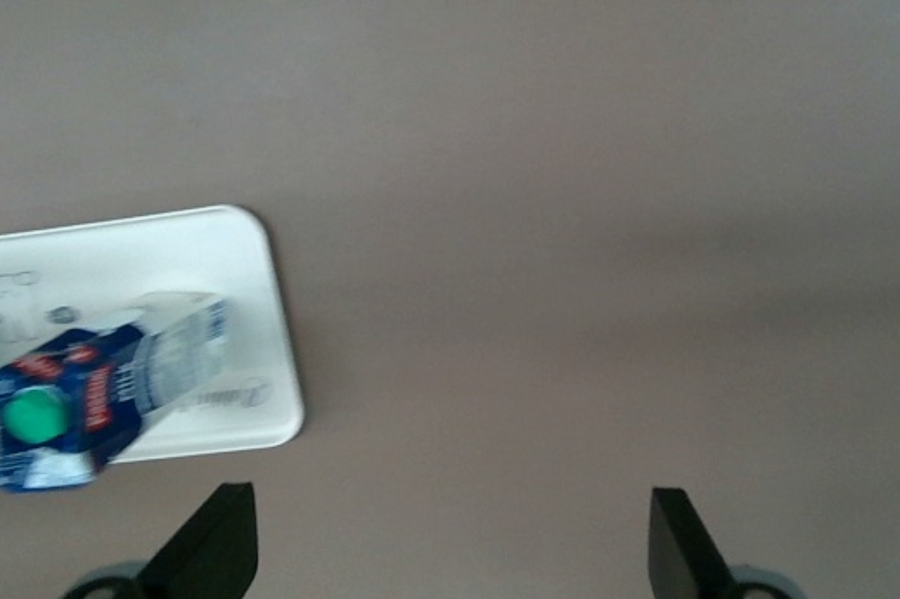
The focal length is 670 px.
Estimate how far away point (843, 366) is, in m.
0.572
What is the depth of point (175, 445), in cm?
62.0
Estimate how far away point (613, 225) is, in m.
0.556
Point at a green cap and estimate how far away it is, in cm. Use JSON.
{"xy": [37, 414], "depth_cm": 39.6}
